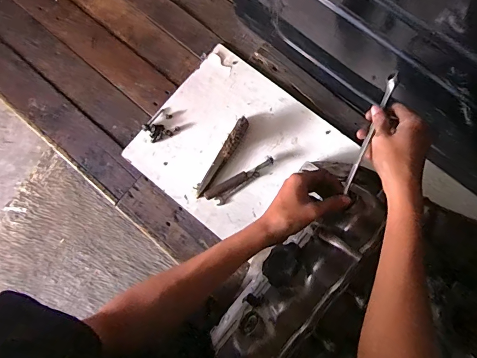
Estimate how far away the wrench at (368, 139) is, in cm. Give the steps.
Edges: (396, 71), (346, 194)
Actual size across the view ≈ 17.6 cm
Size in pixels = √((396 − 346)² + (194 − 71)²) = 133 px
Focal length ≈ 360 px
Distance = focal length × actual size ÷ size in pixels = 360 × 17.6 ÷ 133 = 47.6 cm
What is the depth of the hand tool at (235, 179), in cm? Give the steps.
Edges: (205, 197), (274, 160)
Actual size across the view ≈ 17.7 cm
Size in pixels = √((274 − 205)² + (197 − 160)²) = 78 px
Distance = focal length × actual size ÷ size in pixels = 360 × 17.7 ÷ 78 = 81.7 cm
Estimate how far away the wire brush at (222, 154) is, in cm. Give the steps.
Edges: (246, 118), (198, 198)
Actual size across the view ≈ 21.1 cm
Size in pixels = √((246 − 198)² + (198 − 118)²) = 93 px
Distance = focal length × actual size ÷ size in pixels = 360 × 21.1 ÷ 93 = 81.7 cm
